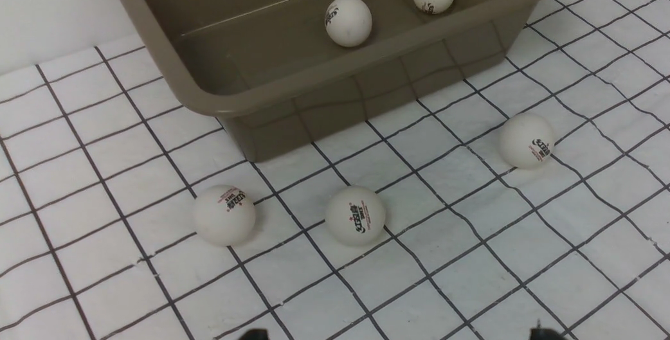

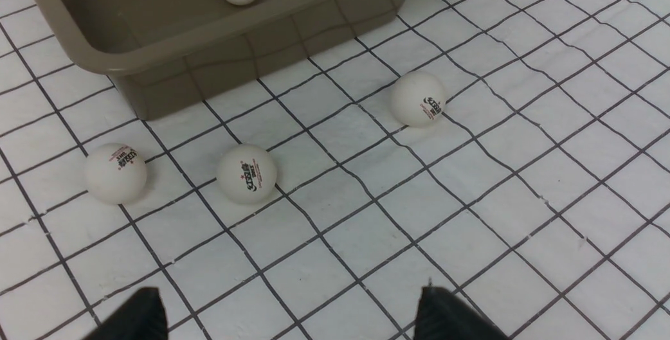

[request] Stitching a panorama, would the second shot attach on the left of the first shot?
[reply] No.
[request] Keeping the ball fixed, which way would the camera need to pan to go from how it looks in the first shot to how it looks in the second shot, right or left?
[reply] Right.
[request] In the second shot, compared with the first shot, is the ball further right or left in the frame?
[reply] Left.
